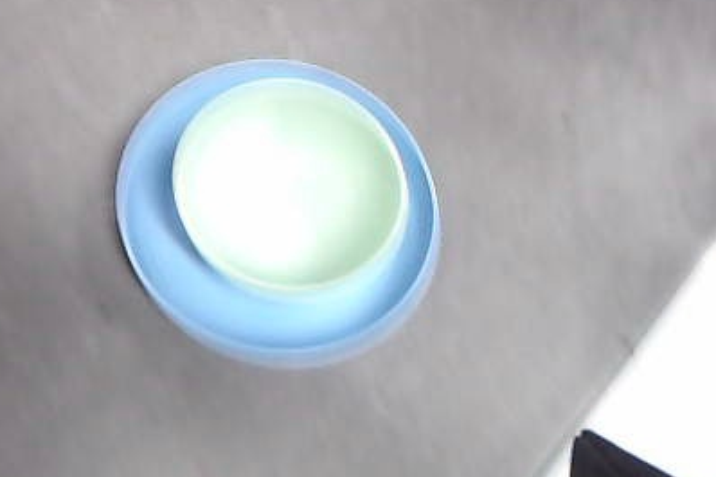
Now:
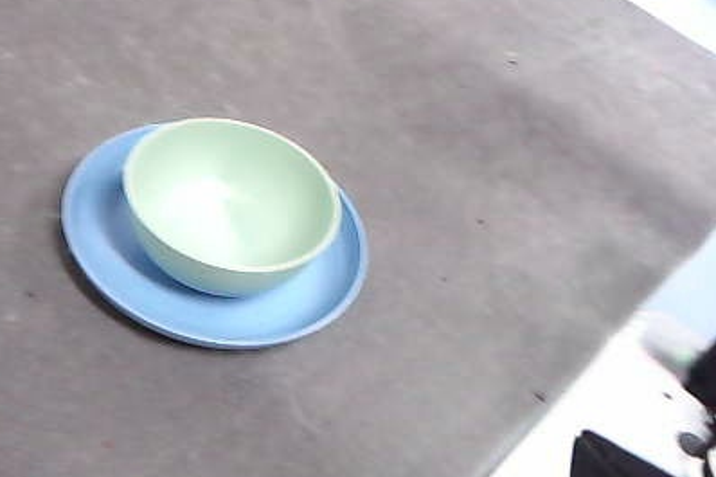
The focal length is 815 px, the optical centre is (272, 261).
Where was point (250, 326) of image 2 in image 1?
[327, 320]
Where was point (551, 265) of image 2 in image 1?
[644, 166]
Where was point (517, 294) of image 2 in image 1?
[604, 214]
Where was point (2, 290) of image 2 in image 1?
[74, 312]
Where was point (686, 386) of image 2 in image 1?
out of view
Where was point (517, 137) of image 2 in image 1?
out of view
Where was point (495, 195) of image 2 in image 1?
[583, 78]
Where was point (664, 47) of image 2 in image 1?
out of view
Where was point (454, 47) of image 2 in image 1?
out of view
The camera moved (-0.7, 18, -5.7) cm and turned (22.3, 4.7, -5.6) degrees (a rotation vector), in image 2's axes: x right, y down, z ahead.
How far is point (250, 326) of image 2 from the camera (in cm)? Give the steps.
Same point in image 1: (327, 320)
Lens distortion: small
Corrected for the turn = (327, 320) rotated by (-22.3, -4.7, 5.6) degrees = (238, 668)
Shift in y = 668 - 326 = 342 px
Pixels from centre = 668 - 261 = 407 px
Depth = (focal length * move down - pixels from centre * move ahead) / shift = (815 * 18 - 407 * (-5.7)) / 342 = (14670 - (-2319.9)) / 342 = 16989.9 / 342 = 49.7 cm
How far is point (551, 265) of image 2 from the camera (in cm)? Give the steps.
Same point in image 1: (644, 166)
Lens distortion: small
Corrected for the turn = (644, 166) rotated by (-22.3, -4.7, 5.6) degrees = (570, 521)
Shift in y = 521 - 265 = 256 px
Pixels from centre = 521 - 261 = 260 px
Depth = (focal length * move down - pixels from centre * move ahead) / shift = (815 * 18 - 260 * (-5.7)) / 256 = (14670 - (-1482)) / 256 = 16152 / 256 = 63.1 cm
